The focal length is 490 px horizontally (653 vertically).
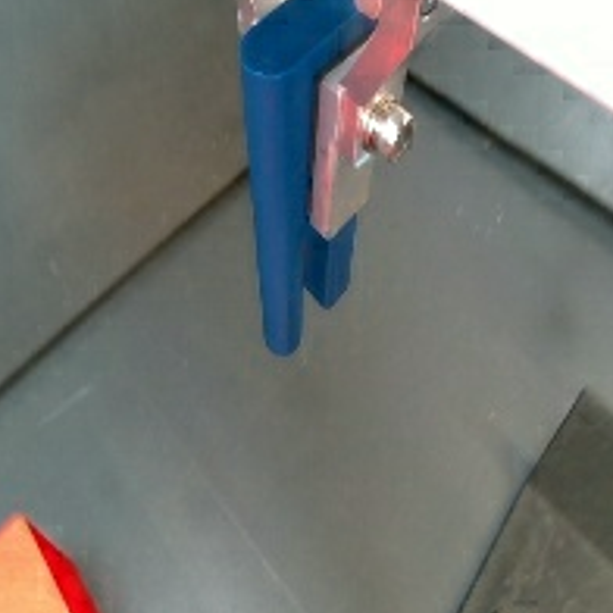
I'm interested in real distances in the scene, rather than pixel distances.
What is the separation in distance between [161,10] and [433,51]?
19.0 centimetres

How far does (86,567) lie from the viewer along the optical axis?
21.3cm

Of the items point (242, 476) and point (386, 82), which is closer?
point (386, 82)

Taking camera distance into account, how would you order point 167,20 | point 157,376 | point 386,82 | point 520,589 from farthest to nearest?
point 167,20 > point 157,376 > point 520,589 > point 386,82

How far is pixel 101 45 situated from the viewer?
0.841 ft

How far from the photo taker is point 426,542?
22.4 cm

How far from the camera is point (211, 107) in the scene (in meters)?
0.295

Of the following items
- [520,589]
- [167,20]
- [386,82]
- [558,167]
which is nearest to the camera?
[386,82]

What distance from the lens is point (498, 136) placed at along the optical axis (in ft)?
1.089

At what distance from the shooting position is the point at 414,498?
0.763 ft

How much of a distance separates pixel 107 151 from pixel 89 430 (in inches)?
4.44

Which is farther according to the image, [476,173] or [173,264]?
[476,173]

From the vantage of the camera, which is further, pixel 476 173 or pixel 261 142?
pixel 476 173

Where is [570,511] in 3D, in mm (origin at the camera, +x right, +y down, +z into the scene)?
(115, 67, 222)

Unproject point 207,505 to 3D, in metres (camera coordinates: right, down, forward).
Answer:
(-0.046, 0.069, 0.227)

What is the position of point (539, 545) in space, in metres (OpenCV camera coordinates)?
(0.100, 0.077, 0.218)

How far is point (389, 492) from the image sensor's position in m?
0.233

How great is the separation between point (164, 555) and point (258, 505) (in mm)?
45

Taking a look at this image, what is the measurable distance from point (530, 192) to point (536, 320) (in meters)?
0.076

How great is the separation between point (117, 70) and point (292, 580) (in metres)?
0.217

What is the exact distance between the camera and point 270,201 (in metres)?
0.136

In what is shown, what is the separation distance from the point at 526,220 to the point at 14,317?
29.7cm

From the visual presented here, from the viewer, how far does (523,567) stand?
0.704 feet
